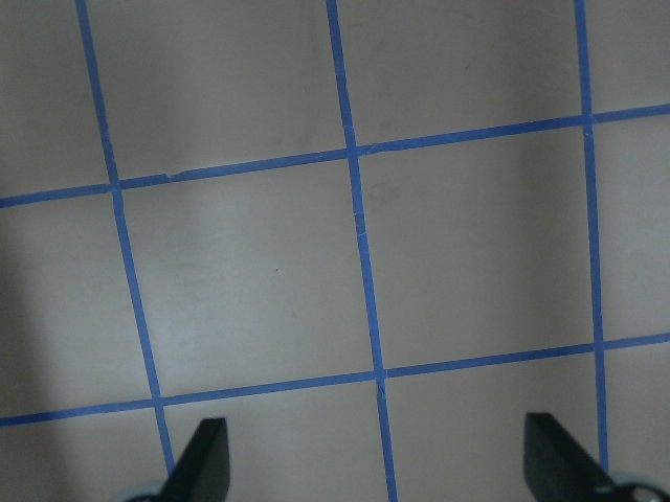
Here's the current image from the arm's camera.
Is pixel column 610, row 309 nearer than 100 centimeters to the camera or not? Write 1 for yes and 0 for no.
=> 1
